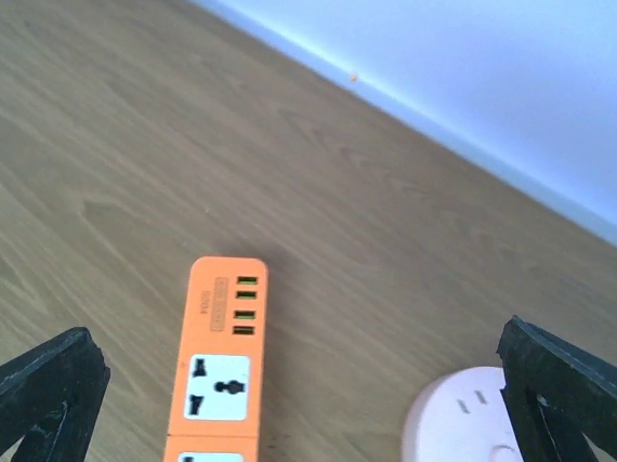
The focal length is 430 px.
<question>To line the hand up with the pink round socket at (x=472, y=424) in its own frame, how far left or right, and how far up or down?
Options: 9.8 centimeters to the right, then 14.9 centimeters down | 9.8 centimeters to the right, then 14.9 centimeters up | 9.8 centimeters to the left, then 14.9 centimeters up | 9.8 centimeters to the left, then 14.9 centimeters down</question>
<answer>9.8 centimeters to the right, then 14.9 centimeters down</answer>
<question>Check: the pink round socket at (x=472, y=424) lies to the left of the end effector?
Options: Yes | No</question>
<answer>No</answer>
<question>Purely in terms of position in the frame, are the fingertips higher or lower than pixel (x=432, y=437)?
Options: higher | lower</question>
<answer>higher</answer>
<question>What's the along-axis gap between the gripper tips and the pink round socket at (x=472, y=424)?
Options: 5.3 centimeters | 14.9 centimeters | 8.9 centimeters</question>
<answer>8.9 centimeters</answer>
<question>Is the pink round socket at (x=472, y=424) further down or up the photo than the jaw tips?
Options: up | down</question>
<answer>down</answer>
